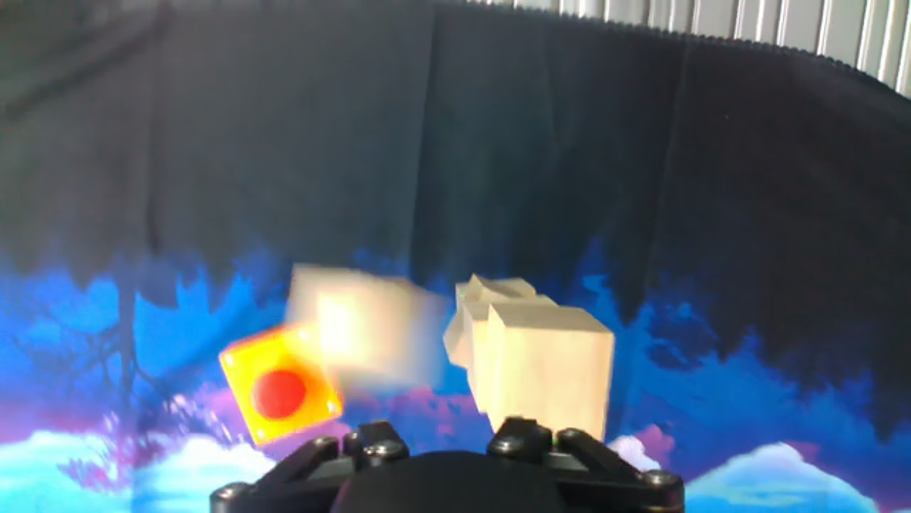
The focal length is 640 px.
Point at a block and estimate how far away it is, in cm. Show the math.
Position in the image: (548, 341)
Opposite edges: (493, 364), (609, 375)
Size in pixels = √((609 − 493)² + (375 − 364)²) = 117 px
True size ≈ 6.0 cm
Distance from the camera = focal length × true size / size in pixels = 640 × 6.0 / 117 = 32.8 cm
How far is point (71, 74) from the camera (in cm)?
52.0
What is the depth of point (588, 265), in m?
0.576
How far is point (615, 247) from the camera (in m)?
0.576
